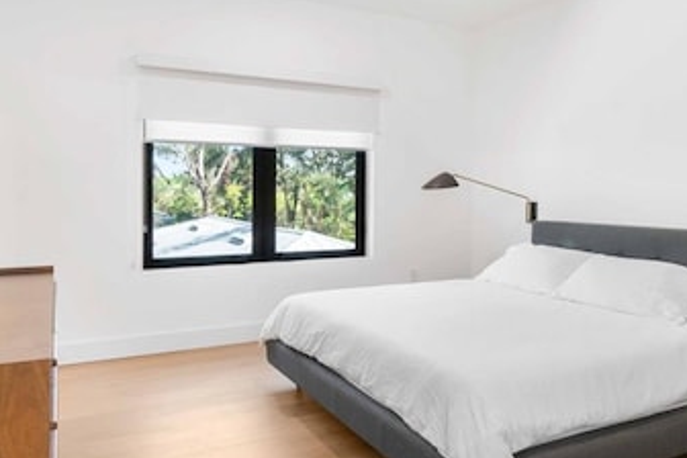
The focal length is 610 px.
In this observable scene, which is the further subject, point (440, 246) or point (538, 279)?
point (440, 246)

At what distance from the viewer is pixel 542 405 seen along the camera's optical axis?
2.09m

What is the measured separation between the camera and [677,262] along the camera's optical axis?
11.3 feet

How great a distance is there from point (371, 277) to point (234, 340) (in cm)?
121

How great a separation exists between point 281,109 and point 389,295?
1.97 metres

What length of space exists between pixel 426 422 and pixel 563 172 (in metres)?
2.91

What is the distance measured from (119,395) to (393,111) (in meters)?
2.98

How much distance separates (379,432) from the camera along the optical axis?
2.46 m

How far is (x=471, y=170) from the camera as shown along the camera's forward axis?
550 centimetres

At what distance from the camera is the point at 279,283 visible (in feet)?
16.1

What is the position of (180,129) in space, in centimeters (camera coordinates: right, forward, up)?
(-114, 451, 72)

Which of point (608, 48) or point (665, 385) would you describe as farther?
point (608, 48)

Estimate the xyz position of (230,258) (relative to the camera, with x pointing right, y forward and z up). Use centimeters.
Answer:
(-84, 481, -22)

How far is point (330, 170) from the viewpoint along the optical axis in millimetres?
5130

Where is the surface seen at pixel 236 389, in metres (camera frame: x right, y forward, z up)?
(-0.60, 3.72, -0.93)

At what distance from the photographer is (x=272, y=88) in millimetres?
4714

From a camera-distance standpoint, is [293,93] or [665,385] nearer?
[665,385]

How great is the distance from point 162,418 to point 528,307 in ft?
6.49

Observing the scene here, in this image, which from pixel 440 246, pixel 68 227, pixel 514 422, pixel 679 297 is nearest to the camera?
pixel 514 422

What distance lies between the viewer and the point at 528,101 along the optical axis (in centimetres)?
481

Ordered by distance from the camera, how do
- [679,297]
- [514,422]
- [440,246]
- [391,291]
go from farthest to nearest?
1. [440,246]
2. [391,291]
3. [679,297]
4. [514,422]

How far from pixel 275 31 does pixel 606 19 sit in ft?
8.11

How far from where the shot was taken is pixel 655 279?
3017mm
